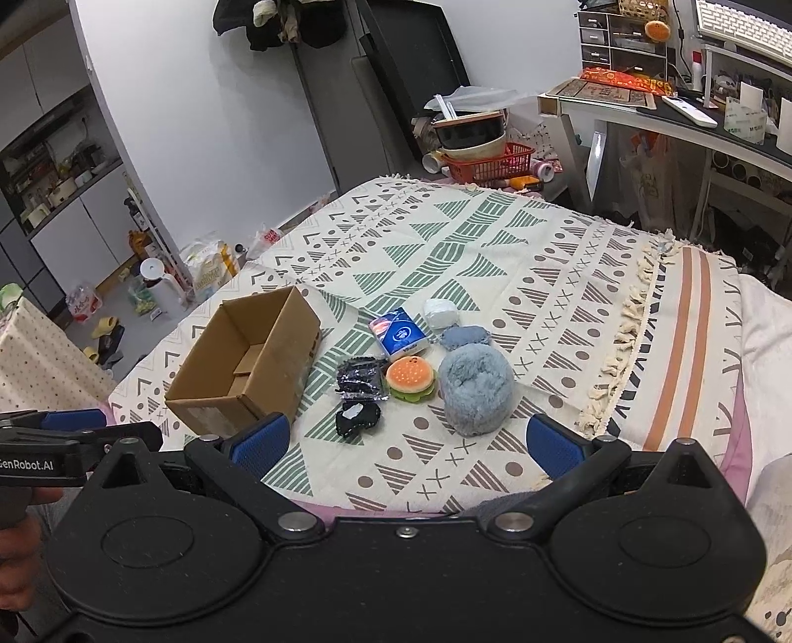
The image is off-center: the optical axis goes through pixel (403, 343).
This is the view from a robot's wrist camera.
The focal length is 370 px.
With axes x right, y down, z forward, give the vector in m that goes from the camera to the fuzzy grey-blue plush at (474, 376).
(0.069, 0.051, 0.371)
